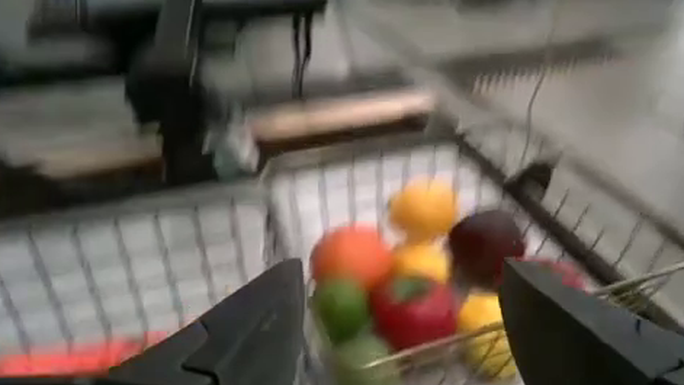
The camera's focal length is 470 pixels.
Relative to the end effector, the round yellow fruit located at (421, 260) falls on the right.
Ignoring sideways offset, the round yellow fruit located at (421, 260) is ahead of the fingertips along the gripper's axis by 0.285 meters.
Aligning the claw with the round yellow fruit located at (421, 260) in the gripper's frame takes 0.047 meters to the right and 0.145 meters down.
